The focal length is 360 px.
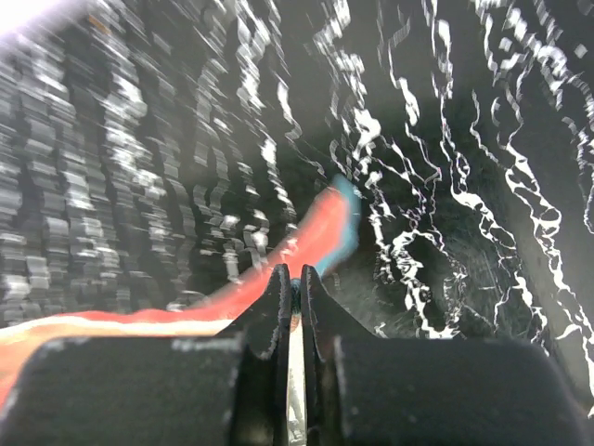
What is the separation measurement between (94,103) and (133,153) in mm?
117

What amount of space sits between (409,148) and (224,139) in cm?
23.7

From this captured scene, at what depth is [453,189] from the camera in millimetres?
391

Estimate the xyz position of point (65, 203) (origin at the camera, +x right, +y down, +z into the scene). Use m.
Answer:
(-0.368, -0.036, 0.563)

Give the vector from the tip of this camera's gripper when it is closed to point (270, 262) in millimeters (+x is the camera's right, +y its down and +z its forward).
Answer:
(-36, 25, 303)

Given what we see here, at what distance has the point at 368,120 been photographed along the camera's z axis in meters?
0.42

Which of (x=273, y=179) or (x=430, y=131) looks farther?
(x=273, y=179)

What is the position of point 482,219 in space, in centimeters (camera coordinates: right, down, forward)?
(19.1, -0.8, 38.1)

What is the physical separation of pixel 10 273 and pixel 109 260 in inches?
8.20

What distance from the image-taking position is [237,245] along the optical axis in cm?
46.7

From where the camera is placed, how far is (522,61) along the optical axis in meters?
0.38

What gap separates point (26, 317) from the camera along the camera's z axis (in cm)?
57.6

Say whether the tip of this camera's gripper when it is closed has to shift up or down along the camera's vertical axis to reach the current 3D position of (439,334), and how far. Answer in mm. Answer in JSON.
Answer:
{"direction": "down", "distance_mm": 95}

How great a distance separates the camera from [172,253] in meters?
0.50

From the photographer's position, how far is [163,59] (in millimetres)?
521

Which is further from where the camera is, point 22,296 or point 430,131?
point 22,296

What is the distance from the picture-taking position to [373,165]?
41.9cm

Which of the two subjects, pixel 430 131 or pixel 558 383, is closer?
pixel 558 383

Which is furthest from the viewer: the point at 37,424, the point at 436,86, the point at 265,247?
the point at 265,247

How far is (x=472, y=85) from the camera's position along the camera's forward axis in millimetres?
390

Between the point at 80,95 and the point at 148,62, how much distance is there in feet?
0.44

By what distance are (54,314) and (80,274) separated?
0.266ft

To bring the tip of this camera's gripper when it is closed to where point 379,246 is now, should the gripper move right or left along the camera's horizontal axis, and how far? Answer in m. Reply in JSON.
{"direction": "right", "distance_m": 0.091}

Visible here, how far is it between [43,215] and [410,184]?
563 millimetres

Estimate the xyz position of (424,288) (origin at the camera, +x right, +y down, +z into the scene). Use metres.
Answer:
(0.135, 0.067, 0.395)

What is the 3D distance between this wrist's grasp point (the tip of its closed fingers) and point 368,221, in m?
0.28

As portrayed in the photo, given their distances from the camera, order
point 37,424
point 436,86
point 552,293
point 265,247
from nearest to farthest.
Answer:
point 37,424 → point 552,293 → point 436,86 → point 265,247
